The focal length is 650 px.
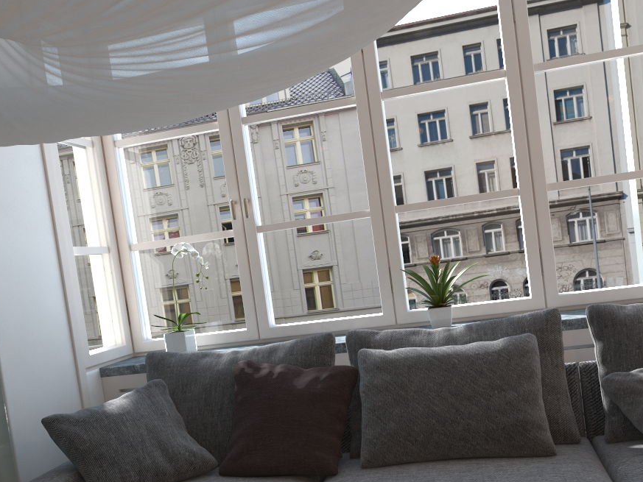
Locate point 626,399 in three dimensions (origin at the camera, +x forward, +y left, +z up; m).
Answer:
(2.06, -1.00, -0.52)

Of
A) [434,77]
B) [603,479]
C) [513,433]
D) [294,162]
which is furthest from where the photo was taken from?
[294,162]

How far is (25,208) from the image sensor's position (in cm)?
276

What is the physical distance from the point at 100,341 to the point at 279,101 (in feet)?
90.5

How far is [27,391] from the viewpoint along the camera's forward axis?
8.45ft

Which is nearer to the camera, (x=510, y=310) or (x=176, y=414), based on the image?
(x=176, y=414)

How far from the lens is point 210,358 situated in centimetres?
266

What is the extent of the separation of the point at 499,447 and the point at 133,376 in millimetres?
1744

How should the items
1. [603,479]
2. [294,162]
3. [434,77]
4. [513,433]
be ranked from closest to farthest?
[603,479]
[513,433]
[434,77]
[294,162]

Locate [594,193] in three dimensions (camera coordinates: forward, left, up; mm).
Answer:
(52099, -21859, 3777)

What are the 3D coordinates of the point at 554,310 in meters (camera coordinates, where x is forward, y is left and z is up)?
(2.38, -0.87, -0.26)

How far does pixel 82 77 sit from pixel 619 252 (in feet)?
182

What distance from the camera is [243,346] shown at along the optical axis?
125 inches

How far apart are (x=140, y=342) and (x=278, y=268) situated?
5863cm

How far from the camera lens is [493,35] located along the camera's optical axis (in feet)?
181

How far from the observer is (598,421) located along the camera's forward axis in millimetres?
2312

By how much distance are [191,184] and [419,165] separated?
861 inches

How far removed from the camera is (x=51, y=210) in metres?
2.92

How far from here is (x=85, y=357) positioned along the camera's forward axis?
297 centimetres

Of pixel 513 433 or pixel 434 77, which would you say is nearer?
pixel 513 433

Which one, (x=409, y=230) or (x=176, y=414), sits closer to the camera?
(x=176, y=414)

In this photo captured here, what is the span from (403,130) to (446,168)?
527 cm

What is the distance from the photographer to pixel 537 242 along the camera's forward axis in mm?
2920
